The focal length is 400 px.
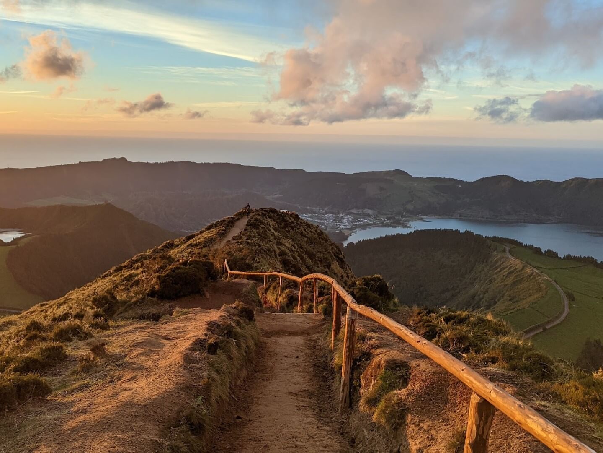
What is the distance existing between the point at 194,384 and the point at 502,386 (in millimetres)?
4836

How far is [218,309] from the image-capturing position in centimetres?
1482

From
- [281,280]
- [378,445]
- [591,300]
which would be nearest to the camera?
[378,445]

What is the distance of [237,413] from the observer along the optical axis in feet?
23.1

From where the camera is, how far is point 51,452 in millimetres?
4688

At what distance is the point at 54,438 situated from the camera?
5.01 metres

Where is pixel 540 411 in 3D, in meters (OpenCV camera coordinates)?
(3.01, 2.36, 5.32)

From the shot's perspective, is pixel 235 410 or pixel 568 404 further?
pixel 235 410

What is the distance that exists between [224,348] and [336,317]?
263 cm

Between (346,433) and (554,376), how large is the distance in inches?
135

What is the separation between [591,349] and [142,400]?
216ft

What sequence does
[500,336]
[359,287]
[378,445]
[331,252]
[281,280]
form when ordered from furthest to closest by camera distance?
1. [331,252]
2. [281,280]
3. [359,287]
4. [500,336]
5. [378,445]

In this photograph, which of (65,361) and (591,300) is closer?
(65,361)

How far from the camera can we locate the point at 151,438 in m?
5.06

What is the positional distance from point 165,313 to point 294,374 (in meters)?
6.40

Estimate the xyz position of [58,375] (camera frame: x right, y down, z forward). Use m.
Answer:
(-4.75, 2.93, 7.39)

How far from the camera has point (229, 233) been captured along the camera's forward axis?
37477mm

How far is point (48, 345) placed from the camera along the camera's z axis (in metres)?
8.37

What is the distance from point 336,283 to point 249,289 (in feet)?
28.5

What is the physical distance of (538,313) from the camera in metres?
69.7

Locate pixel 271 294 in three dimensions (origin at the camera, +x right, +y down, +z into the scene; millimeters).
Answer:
(-1430, 3162, 18330)

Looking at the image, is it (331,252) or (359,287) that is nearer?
(359,287)

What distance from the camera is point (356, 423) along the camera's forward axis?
249 inches
